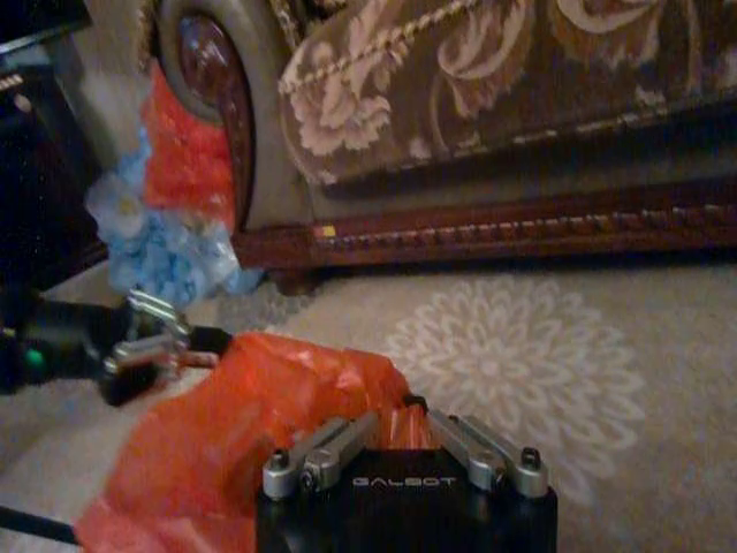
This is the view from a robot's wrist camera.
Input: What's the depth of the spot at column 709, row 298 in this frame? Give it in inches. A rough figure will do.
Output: 25 inches.
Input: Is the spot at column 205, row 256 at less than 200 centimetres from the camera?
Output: Yes.
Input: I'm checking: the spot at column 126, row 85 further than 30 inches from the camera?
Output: Yes.
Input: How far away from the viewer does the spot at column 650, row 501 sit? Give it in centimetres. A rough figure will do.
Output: 46 centimetres.
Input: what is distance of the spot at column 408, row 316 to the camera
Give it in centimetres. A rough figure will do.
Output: 83 centimetres.
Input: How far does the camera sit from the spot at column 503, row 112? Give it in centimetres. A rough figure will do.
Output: 55 centimetres.
